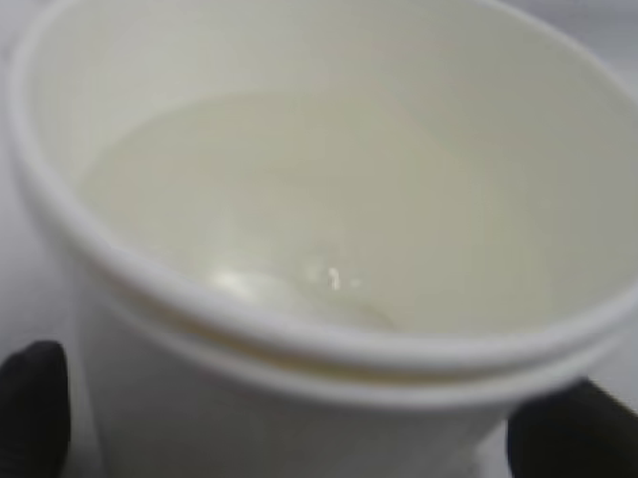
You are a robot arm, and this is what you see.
Q: What's the camera depth reading for the spot at 42,462? (in centimetres)
A: The estimated depth of the spot at 42,462 from the camera is 10.7 centimetres.
Q: How far into the scene is the spot at 585,462, counting from the camera? (in centimetres)
A: The camera sees the spot at 585,462 at a depth of 9.9 centimetres.
Q: Not the pixel distance, the real one: how far is the spot at 585,462 from the spot at 42,462? (in centimetres)
A: The vector from the spot at 585,462 to the spot at 42,462 has a length of 8.2 centimetres.
Q: Where along the depth axis is the spot at 48,270, counting from the camera? (in centimetres)
A: Relative to the camera, the spot at 48,270 sits at a depth of 15.0 centimetres.
Q: How far away from the viewer does the spot at 587,448 sit? (in centimetres)
A: The distance from the camera to the spot at 587,448 is 9.8 centimetres.
